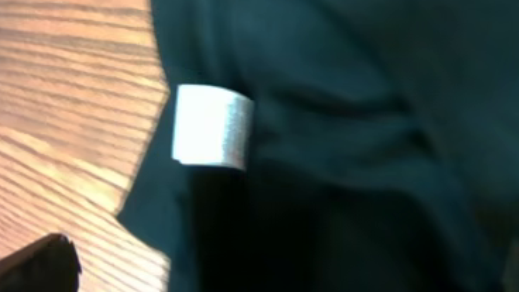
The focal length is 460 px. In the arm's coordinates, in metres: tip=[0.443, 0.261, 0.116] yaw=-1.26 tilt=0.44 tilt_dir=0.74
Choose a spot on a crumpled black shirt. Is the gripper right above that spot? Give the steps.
Crumpled black shirt: pixel (436, 81)
Spot straight below the gripper: (341, 159)
Offset right in the picture ≈ 0.042 m
Offset up in the picture ≈ 0.036 m
Picture right, in the arm's axes = (cos(yaw), sin(yaw)) = (cos(-1.26), sin(-1.26)) = (0.306, -0.952)
Picture up, in the arm's axes = (-sin(yaw), cos(yaw)) = (0.952, 0.306)
Move = offset right · picture right + offset up · picture up = 0.042 · (0.306, -0.952) + 0.036 · (0.952, 0.306) = (0.047, -0.029) m
Target = tip + move = (0.443, 0.261) + (0.047, -0.029) = (0.490, 0.232) m
Distance to move = √(0.047² + (-0.029)²) = 0.055 m
Lined up (within 0.02 m)? 0.055 ≥ 0.02, so no
